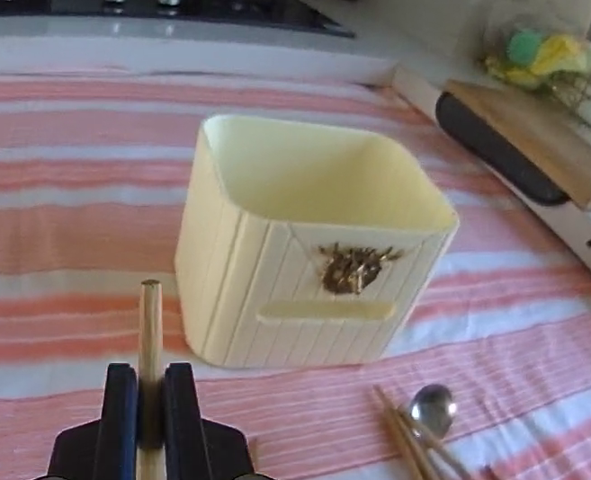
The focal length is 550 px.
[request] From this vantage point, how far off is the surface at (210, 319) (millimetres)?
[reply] 345 mm
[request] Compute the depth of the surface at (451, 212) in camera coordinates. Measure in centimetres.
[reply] 36.2 cm
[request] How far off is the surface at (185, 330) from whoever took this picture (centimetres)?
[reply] 37.2 cm
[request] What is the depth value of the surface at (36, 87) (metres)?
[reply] 0.601 m
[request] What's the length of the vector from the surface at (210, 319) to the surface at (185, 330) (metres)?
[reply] 0.037 m
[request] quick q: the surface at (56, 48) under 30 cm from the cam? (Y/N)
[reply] N
